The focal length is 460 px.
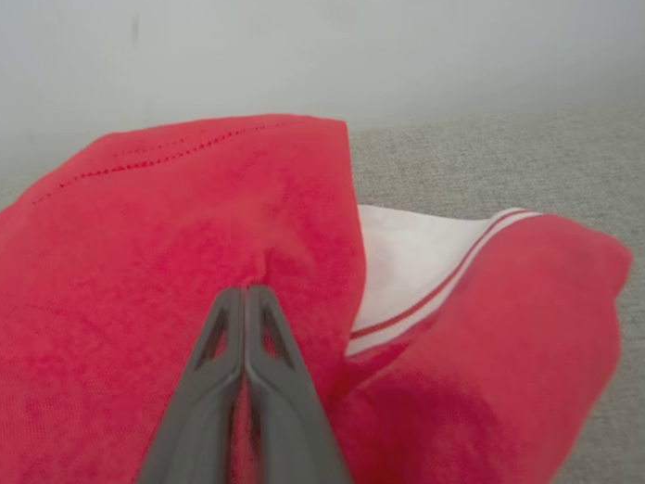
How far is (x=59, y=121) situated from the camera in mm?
349

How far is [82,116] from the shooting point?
0.348m

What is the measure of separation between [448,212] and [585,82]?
24.8cm

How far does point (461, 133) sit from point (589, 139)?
48mm

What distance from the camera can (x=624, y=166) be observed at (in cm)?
18.0

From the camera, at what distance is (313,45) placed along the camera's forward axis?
1.065 feet

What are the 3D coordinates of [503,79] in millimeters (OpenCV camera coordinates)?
(125, -112, 347)

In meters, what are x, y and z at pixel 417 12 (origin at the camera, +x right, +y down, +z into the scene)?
(0.059, -0.145, 0.313)

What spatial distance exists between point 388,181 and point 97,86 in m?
0.258

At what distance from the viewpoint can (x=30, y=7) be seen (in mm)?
293

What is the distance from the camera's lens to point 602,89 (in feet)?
1.166

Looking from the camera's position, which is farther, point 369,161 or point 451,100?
point 451,100

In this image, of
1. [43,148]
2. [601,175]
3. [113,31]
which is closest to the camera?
[601,175]

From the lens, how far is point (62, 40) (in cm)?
30.9

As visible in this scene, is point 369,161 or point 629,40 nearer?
point 369,161

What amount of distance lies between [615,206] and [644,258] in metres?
0.025

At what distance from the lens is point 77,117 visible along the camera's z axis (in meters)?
0.349

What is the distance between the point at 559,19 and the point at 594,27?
0.082 ft

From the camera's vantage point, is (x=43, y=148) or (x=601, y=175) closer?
(x=601, y=175)

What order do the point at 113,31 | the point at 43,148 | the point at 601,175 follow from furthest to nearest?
the point at 43,148 > the point at 113,31 > the point at 601,175

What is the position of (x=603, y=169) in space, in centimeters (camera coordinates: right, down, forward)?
(10.1, -2.6, 18.0)

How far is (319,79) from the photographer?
1.116 feet

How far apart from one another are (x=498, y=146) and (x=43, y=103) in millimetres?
326
